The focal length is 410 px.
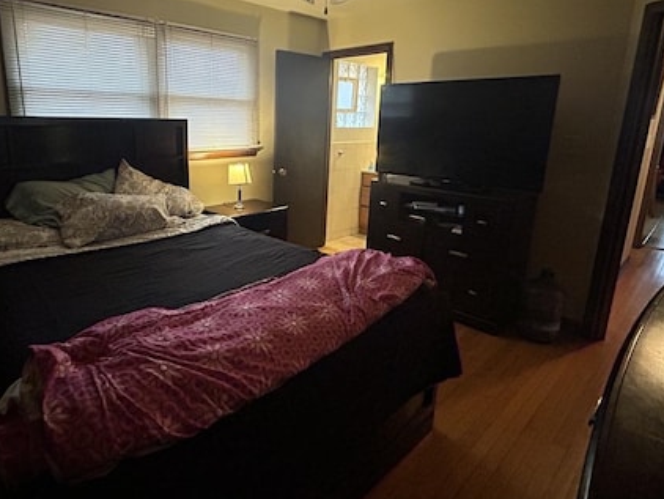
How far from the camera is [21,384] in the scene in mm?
958

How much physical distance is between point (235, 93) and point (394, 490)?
3.13m

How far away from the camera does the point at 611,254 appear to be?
118 inches

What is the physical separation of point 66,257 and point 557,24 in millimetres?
3412

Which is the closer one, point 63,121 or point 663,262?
point 63,121

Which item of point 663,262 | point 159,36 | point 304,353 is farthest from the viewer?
point 663,262

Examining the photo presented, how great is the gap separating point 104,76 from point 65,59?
0.90 feet

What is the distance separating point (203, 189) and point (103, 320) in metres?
2.26

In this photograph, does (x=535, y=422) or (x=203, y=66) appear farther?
(x=203, y=66)

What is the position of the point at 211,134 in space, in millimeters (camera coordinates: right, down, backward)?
(-1089, -1031, -3431)

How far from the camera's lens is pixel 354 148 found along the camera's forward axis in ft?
16.5

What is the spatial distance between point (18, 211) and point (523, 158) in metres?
3.25

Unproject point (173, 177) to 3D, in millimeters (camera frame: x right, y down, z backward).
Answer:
(-1279, -585, -3067)

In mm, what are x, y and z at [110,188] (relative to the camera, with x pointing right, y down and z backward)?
(-1548, -430, -2610)

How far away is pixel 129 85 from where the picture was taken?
2.79 metres

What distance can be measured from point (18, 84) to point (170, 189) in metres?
1.18

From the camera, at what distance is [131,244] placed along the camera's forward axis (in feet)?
7.42

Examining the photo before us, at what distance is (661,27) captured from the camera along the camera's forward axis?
256cm

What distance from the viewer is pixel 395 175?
3.60m

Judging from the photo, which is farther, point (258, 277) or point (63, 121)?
point (63, 121)

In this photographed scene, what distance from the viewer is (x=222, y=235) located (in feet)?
8.35

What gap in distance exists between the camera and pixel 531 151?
2866 millimetres

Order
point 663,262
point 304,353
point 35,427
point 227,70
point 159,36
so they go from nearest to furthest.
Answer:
point 35,427 → point 304,353 → point 159,36 → point 227,70 → point 663,262
